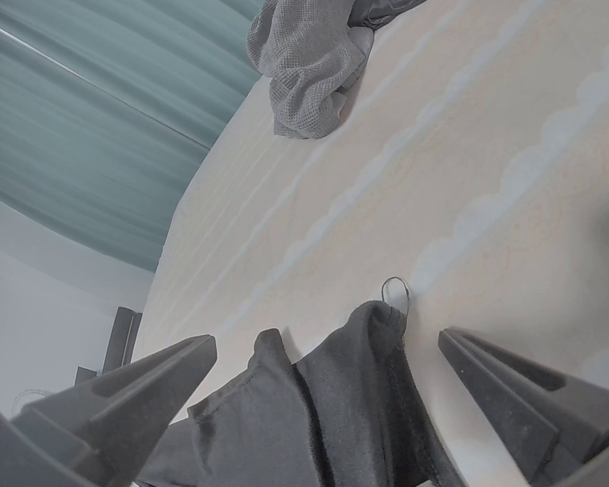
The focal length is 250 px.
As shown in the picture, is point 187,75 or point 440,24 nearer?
point 440,24

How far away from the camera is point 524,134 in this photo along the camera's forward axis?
0.080 meters

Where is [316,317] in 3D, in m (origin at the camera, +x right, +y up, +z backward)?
(0.007, -0.046, -0.151)

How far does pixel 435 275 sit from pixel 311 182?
5.62 inches

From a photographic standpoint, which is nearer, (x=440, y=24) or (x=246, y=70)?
(x=440, y=24)

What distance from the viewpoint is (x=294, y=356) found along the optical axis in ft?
0.504

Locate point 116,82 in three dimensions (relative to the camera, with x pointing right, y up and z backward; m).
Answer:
(-1.205, 0.963, -1.123)

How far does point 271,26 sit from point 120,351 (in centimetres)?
244.7

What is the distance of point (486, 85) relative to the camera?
0.329ft

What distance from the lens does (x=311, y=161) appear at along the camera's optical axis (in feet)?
0.751

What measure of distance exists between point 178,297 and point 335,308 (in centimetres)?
46.2

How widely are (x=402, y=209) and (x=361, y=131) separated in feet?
0.298

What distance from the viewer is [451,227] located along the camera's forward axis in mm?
101

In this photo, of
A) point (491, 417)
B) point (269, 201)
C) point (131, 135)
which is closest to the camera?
point (491, 417)

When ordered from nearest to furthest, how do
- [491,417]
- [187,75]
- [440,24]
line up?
[491,417] < [440,24] < [187,75]

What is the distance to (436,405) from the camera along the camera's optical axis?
0.081 metres

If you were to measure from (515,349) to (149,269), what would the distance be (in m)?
2.927

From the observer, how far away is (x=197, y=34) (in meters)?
1.016

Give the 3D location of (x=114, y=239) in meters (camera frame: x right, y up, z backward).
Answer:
(-1.824, -0.004, -2.039)

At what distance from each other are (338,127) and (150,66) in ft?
5.241

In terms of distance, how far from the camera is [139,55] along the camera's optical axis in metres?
1.037

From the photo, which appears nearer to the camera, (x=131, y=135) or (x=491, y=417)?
(x=491, y=417)

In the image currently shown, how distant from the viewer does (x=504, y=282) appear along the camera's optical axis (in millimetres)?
77
